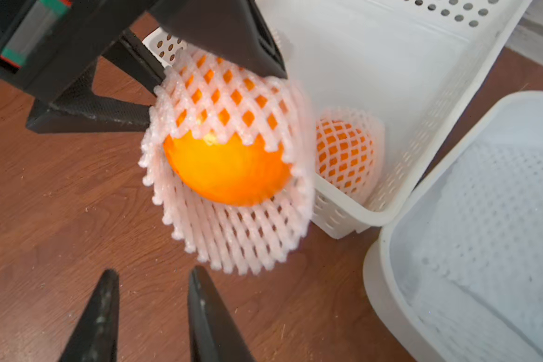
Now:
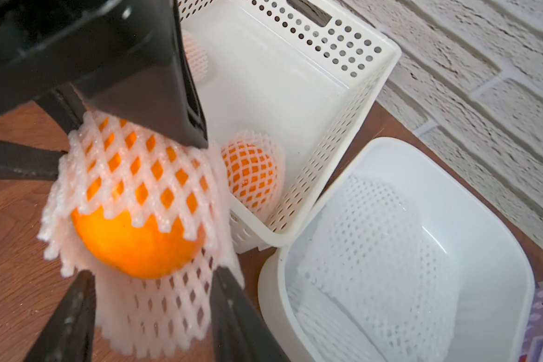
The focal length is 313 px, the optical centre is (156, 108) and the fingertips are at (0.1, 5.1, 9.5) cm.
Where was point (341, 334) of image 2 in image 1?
[477, 327]
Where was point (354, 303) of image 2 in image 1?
[494, 292]
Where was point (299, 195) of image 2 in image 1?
[404, 168]
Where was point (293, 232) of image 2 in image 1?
[397, 207]
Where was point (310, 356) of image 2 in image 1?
[432, 349]
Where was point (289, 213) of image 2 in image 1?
[392, 189]
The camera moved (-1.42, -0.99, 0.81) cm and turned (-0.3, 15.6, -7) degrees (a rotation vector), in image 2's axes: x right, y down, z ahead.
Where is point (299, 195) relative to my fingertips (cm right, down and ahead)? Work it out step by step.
In image 1: (404, 168)
Lens distortion: small
Corrected for the turn = (404, 168) rotated by (0.3, -15.6, 7) degrees = (280, 178)
Disparity in x = 280 − 299 = -19 px
Pixels from centre = 280 − 156 = 124 px
Depth = (focal length × move right − pixels from centre × move ahead) ÷ disparity = (313 × (-1.42) − 124 × 0.81) ÷ (-19) = (-444.46 − 100.44) ÷ (-19) = -544.9 ÷ (-19) = 28.7 cm
Right of the camera ≈ 13.2 cm
Down from the camera ≈ 7.4 cm
From the fingertips = (right, down, depth) − fingertips = (13.2, 7.4, 28.7) − (0.1, 5.1, 9.5) = (13.1, 2.3, 19.2) cm
Between the fingers? no
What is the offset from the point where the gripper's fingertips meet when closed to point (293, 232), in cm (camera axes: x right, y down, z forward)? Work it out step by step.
In image 1: (397, 207)
Lens distortion: small
Corrected for the turn = (397, 207) rotated by (0.3, -15.6, 7) degrees = (271, 211)
Disparity in x = 271 − 293 = -22 px
Pixels from centre = 271 − 156 = 115 px
Depth = (focal length × move right − pixels from centre × move ahead) ÷ disparity = (313 × (-1.42) − 115 × 0.81) ÷ (-22) = (-444.46 − 93.15) ÷ (-22) = -537.61 ÷ (-22) = 24.4 cm
Right of the camera ≈ 10.8 cm
Down from the camera ≈ 9.1 cm
From the fingertips = (right, down, depth) − fingertips = (10.8, 9.1, 24.4) − (0.1, 5.1, 9.5) = (10.7, 4.0, 14.9) cm
Between the fingers? no
